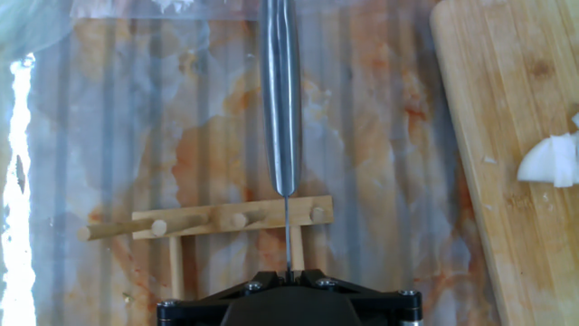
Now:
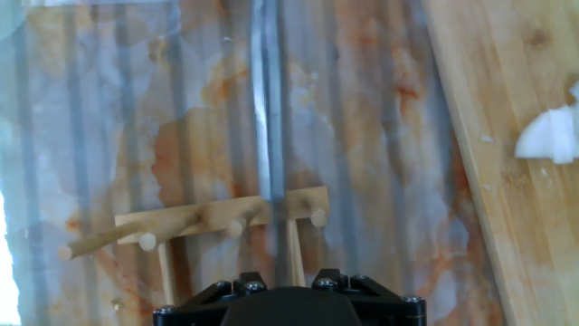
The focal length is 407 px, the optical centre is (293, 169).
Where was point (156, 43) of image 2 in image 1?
[186, 56]
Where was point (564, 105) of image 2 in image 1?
[566, 133]
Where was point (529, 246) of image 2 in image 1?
[530, 268]
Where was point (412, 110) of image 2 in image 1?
[420, 130]
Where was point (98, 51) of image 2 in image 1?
[133, 60]
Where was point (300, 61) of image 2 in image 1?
[316, 79]
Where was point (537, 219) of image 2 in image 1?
[538, 242]
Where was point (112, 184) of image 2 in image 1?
[134, 181]
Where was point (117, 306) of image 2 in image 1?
[127, 299]
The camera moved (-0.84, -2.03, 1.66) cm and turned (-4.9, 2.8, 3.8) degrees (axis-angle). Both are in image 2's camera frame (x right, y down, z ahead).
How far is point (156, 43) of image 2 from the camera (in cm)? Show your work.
In image 1: (186, 56)
Lens distortion: small
With the camera's turn undone = (186, 56) rotated by (4.9, -2.8, -3.8) degrees = (152, 24)
Parallax in y = 24 − 43 = -19 px
Pixels from centre = 24 − 169 = -145 px
Depth = (focal length × move down − pixels from centre × move ahead) / parallax = (407 × (-2.03) − (-145) × 1.66) / (-19) = (-826.21 − (-240.7)) / (-19) = -585.51 / (-19) = 30.8 cm
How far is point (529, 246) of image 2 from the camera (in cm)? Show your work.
In image 1: (530, 268)
Lens distortion: small
With the camera's turn undone = (530, 268) rotated by (4.9, -2.8, -3.8) degrees = (505, 215)
Parallax in y = 215 − 246 = -31 px
Pixels from centre = 215 − 169 = 46 px
Depth = (focal length × move down − pixels from centre × move ahead) / parallax = (407 × (-2.03) − 46 × 1.66) / (-31) = (-826.21 − 76.36) / (-31) = -902.57 / (-31) = 29.1 cm
